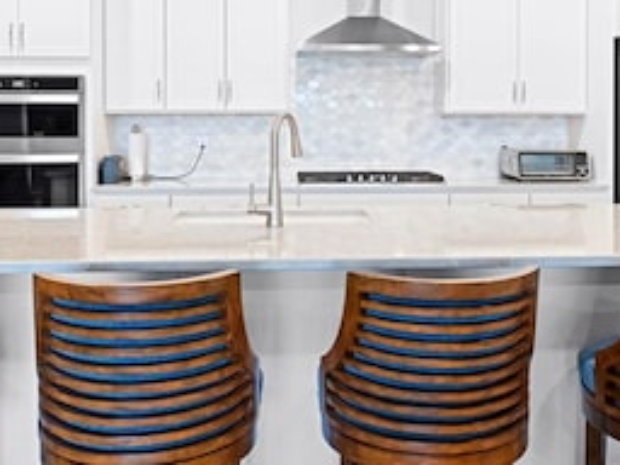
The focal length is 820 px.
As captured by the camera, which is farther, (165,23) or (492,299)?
(165,23)

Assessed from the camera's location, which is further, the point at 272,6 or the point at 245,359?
the point at 272,6

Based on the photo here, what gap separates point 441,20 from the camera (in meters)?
5.03

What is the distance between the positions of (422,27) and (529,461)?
3.42m

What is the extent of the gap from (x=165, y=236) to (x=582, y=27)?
3.51 meters

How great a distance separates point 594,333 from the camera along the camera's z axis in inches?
96.4

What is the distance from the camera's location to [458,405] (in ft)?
5.87

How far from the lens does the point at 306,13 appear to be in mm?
5245

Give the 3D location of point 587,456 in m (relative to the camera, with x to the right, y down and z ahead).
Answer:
(0.76, 0.60, 2.32)

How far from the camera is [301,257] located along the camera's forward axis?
6.36ft

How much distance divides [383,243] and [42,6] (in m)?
3.08

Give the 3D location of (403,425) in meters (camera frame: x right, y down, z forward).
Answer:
(0.20, 0.40, 1.81)

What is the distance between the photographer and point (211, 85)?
4.83 meters

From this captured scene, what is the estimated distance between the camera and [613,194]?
4785 mm

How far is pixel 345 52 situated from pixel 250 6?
0.64 m

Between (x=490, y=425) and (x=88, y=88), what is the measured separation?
333 cm

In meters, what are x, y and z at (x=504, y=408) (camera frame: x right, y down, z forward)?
(0.43, 0.38, 1.84)

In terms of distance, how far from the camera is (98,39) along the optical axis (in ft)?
14.9

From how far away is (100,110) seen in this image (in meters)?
4.70

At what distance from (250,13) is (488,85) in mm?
1509

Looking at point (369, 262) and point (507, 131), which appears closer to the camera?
point (369, 262)
